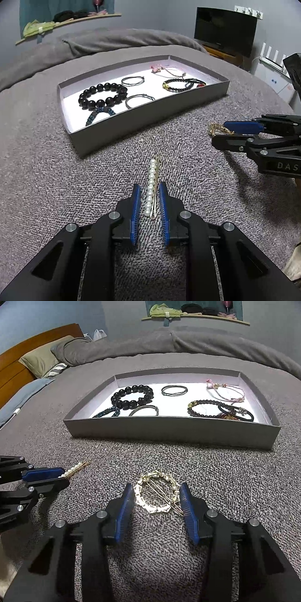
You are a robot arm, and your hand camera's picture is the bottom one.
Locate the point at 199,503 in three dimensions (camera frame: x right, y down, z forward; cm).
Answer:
(3.3, 3.5, 8.8)

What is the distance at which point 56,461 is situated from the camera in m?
0.176

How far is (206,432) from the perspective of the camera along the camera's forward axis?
13.9 centimetres

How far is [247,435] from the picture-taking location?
4.90 inches

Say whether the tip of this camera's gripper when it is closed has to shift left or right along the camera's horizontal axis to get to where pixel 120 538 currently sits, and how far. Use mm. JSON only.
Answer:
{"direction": "left", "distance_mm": 22}

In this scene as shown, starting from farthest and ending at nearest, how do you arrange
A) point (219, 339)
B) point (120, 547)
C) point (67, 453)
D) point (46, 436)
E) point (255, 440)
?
point (219, 339)
point (46, 436)
point (67, 453)
point (255, 440)
point (120, 547)

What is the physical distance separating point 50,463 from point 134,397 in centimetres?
19.4

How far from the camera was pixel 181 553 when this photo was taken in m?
0.090

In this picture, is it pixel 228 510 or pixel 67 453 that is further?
pixel 67 453

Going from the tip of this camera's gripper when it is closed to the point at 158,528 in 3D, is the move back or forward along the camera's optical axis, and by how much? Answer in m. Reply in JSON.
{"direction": "back", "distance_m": 0.023}

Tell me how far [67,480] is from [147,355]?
2.297 feet

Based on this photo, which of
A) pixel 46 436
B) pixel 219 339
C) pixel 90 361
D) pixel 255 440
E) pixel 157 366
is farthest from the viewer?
pixel 90 361

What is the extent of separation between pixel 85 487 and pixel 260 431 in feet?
0.640

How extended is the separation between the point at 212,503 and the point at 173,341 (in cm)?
74.1

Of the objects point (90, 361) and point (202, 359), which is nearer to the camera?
point (202, 359)

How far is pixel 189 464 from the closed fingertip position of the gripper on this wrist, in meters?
0.042

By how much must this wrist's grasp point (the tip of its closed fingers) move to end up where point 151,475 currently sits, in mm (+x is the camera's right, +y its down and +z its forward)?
(-4, -15, 4)

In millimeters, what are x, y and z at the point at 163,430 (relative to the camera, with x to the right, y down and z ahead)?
(15, -22, 153)

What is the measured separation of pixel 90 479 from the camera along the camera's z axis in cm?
14.4

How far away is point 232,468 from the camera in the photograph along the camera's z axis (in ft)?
0.405

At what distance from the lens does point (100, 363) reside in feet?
2.184

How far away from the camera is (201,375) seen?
0.257 meters

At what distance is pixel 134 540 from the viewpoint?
10.3cm

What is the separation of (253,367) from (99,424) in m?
0.569

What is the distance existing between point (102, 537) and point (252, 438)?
0.161 m

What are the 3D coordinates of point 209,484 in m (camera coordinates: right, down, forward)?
(0.053, 0.030, 0.119)
